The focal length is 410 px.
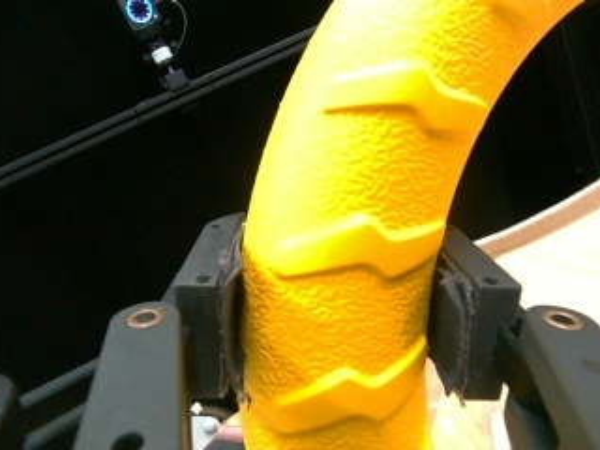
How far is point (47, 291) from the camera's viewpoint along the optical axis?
992mm

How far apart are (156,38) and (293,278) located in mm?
1016

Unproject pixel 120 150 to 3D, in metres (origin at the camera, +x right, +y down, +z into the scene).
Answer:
(-0.429, -0.177, 0.964)

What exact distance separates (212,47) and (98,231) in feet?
1.74

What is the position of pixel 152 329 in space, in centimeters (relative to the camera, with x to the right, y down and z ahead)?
(-2.5, 1.7, 6.7)

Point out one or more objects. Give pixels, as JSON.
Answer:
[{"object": "lit blue ring", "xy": [143, 10]}]

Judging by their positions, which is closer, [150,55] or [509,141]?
[150,55]

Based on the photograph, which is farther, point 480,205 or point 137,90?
point 480,205

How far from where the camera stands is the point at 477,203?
1.25 metres

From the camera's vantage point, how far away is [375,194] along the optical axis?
7.4cm

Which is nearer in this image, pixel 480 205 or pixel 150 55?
pixel 150 55

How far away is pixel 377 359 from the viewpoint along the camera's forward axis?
79mm

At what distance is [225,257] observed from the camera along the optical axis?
3.30 inches

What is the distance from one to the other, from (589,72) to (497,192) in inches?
15.44

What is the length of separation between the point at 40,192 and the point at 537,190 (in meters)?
1.40

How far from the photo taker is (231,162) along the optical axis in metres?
1.05

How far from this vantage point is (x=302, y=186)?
0.246ft

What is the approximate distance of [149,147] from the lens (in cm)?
98.1
